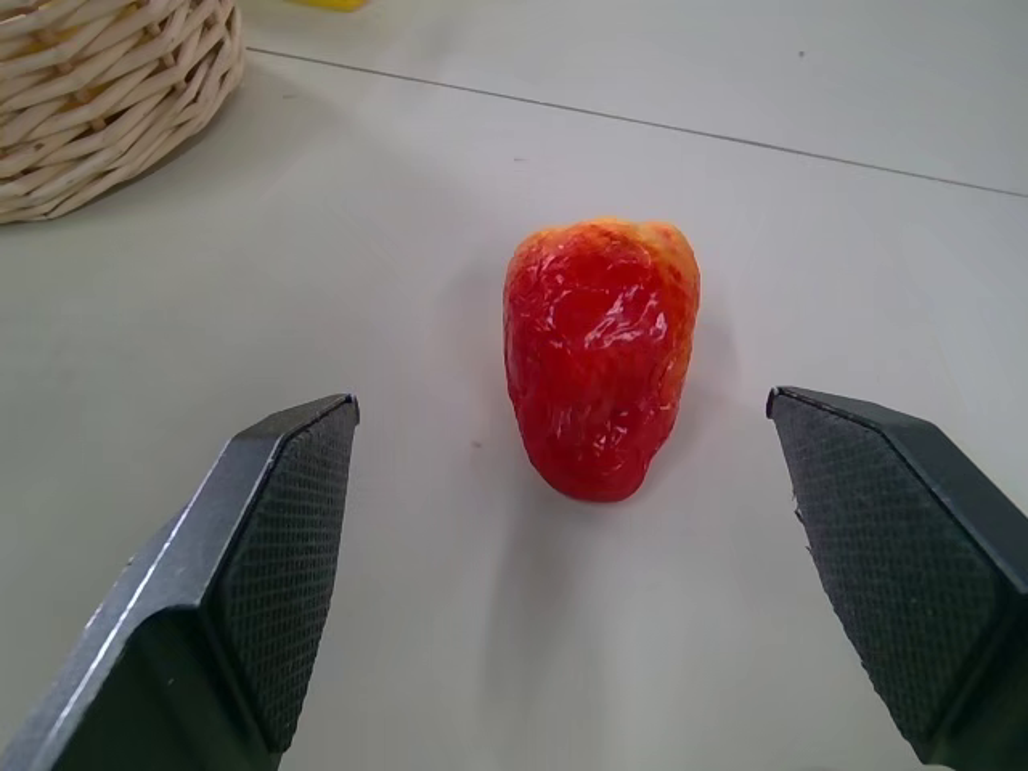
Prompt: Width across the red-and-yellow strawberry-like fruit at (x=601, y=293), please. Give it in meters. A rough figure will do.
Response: Around 0.05 m.

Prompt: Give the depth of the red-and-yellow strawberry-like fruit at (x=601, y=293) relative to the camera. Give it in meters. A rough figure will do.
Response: Around 0.16 m.

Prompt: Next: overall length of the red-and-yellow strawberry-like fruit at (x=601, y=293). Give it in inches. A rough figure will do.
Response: Around 3 in.

